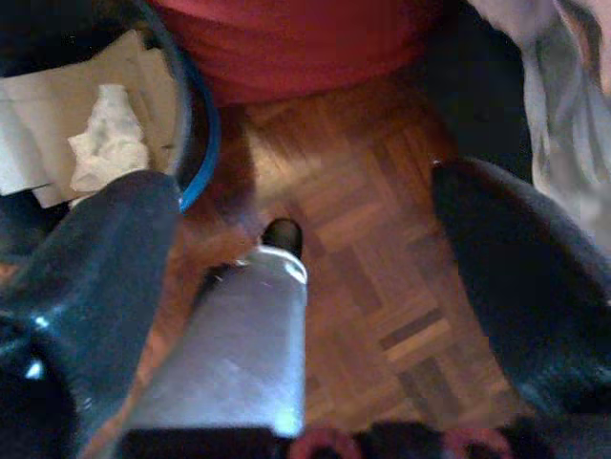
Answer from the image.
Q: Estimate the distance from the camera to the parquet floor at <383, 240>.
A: approx. 66.5 cm
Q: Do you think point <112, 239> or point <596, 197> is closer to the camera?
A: point <112, 239>
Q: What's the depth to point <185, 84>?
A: approx. 36.7 cm
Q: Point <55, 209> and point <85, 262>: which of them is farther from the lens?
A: point <55, 209>
